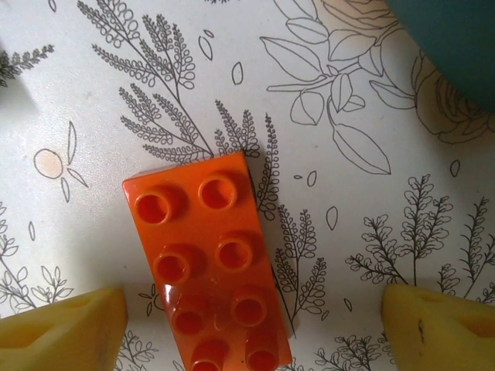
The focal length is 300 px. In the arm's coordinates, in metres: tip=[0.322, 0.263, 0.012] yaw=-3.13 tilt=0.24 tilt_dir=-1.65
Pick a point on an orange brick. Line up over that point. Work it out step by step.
Orange brick: pixel (205, 263)
Going straight down, the gripper lands at: (253, 300)
Error right in the picture: about -0.013 m
Error up in the picture: about 0.018 m
Picture right, in the arm's axes = (cos(yaw), sin(yaw)) = (cos(-3.13), sin(-3.13)) = (-1.000, -0.012)
Picture up, in the arm's axes = (-sin(yaw), cos(yaw)) = (0.012, -1.000)
Move = error right * picture right + error up * picture up = -0.013 * (-1.000, -0.012) + 0.018 * (0.012, -1.000) = (0.013, -0.018) m
Goal = tip + move = (0.322, 0.263) + (0.013, -0.018) = (0.335, 0.245) m
Distance to move = sqrt(0.013^2 + (-0.018)^2) = 0.022 m
Lined up to begin with (within 0.02 m)? 0.022 >= 0.02, so no
